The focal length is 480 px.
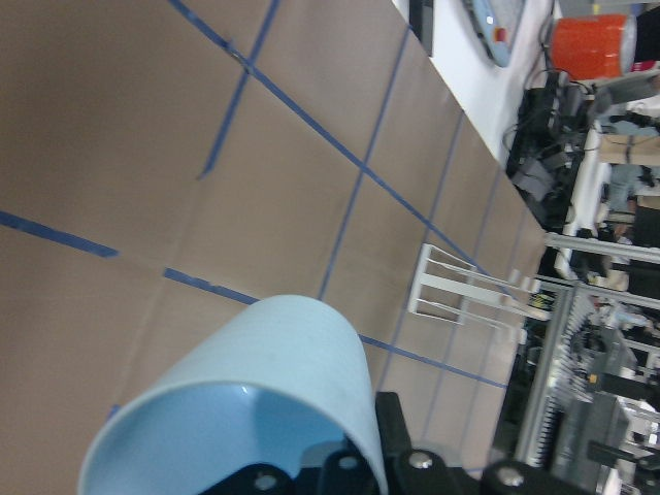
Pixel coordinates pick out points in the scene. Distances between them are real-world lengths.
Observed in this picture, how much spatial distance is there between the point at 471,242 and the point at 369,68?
20.06 inches

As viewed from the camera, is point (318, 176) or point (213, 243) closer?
point (213, 243)

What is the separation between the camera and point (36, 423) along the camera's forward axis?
0.42m

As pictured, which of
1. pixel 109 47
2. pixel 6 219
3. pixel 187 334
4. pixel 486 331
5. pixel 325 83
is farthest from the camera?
pixel 486 331

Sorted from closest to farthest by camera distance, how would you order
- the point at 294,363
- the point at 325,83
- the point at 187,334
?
the point at 294,363 → the point at 187,334 → the point at 325,83

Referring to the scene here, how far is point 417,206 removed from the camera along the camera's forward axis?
84.3 cm

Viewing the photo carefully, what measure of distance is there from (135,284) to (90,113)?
0.16 meters

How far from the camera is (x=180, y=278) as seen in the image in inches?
19.79

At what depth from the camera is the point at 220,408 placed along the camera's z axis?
0.625 feet

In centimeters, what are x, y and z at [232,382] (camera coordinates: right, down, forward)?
(-2.6, 3.4, 12.1)

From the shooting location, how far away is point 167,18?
1.455 feet

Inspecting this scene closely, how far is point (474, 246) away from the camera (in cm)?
106.7

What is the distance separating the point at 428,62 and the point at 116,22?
52.7 centimetres

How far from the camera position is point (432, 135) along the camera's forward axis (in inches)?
33.14

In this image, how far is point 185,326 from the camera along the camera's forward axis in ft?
1.70

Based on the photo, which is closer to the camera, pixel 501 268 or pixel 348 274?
pixel 348 274

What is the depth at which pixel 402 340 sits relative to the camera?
88.7cm

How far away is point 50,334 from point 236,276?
20.2 cm

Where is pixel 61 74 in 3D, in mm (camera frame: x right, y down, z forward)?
(-221, -139, 385)

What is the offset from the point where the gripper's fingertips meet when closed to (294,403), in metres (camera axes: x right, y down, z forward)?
(-0.029, 0.009, 0.045)

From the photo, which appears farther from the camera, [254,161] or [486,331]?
[486,331]

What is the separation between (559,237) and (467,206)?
0.61 meters

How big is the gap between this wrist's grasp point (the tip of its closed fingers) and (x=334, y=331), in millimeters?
33

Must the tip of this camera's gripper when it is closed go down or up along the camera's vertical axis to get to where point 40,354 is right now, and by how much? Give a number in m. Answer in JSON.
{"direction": "down", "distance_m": 0.034}

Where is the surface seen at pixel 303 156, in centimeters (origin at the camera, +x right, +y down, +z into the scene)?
(-3.9, -11.6, 61.0)

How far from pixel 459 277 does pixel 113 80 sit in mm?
799

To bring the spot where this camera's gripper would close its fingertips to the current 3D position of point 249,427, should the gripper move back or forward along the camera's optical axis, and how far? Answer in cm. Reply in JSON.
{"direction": "forward", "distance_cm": 3.3}
